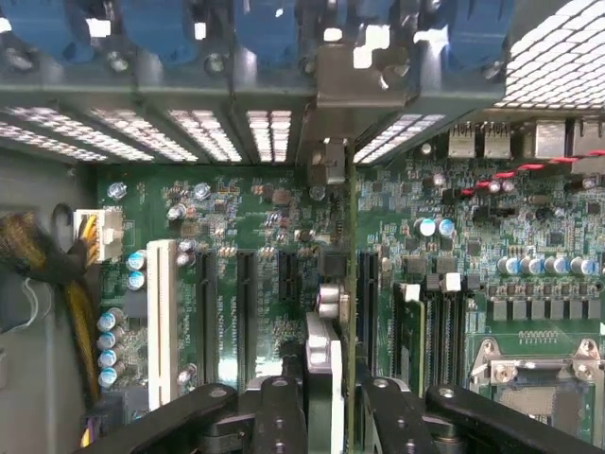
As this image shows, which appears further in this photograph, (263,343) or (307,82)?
(263,343)

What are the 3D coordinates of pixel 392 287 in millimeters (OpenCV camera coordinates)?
(48, 29, 195)

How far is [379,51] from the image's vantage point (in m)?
0.081

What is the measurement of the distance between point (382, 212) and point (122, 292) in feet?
0.456

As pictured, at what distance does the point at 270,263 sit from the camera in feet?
0.627

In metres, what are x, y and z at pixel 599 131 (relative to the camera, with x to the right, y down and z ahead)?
(0.136, -0.046, 0.168)

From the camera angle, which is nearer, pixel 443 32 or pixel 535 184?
pixel 443 32

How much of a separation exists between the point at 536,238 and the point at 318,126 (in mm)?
157

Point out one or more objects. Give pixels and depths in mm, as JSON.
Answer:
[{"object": "processor socket", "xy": [543, 378], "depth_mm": 199}, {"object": "graphics card", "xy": [334, 378], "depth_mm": 115}, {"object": "green motherboard", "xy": [275, 245], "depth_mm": 191}]

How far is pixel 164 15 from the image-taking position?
0.220 ft

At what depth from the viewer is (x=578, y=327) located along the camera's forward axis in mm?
201

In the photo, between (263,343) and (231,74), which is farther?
(263,343)

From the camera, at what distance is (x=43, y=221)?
15.5 cm

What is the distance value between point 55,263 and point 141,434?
7.6cm

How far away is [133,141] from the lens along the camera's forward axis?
0.134 metres

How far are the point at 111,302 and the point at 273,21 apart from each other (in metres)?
0.167

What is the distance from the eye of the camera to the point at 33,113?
0.315 ft

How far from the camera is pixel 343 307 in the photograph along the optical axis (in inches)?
5.01
